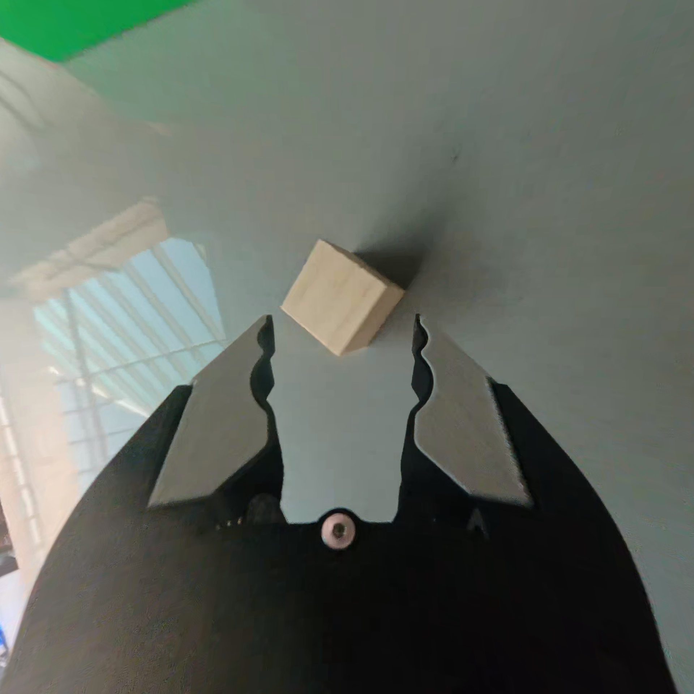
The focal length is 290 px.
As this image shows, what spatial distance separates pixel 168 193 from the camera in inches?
11.09

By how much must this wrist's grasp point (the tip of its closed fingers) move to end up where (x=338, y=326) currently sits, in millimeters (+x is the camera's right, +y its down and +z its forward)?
(-5, 2, 20)

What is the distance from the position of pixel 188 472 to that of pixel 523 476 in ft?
0.248

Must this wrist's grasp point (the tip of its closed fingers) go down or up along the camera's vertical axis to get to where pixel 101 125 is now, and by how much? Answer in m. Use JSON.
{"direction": "up", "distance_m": 0.219}

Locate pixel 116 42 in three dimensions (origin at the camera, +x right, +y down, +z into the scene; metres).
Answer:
(-0.226, -0.298, 0.286)

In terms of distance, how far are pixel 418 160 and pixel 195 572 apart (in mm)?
227

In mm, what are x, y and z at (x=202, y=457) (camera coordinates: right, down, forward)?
(-34, 26, 69)

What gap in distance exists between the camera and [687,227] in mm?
146

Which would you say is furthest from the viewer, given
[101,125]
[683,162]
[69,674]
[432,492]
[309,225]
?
[101,125]

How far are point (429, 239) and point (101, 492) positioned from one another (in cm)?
20.0

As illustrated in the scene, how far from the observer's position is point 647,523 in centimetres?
16.7

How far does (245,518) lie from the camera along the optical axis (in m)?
0.068

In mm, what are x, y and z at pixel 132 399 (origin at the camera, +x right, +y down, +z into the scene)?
(-252, 62, 342)

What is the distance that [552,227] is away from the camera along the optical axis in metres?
0.168

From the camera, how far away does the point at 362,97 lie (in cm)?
20.1

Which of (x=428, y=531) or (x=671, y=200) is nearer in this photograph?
(x=428, y=531)

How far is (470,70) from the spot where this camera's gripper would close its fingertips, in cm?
17.0

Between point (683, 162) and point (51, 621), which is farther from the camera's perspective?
point (683, 162)

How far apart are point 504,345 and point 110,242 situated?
0.405 m

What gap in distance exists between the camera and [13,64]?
0.356m

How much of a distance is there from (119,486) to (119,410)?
372 mm

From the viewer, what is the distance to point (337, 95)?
20.8 centimetres

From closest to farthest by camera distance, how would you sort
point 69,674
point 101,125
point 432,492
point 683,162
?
point 69,674 → point 432,492 → point 683,162 → point 101,125

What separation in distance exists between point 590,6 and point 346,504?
34.7 centimetres

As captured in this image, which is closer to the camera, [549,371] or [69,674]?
[69,674]

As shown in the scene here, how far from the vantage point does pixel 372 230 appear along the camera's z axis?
0.687ft

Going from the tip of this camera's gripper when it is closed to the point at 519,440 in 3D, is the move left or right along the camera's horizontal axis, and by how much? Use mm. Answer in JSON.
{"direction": "right", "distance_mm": 44}
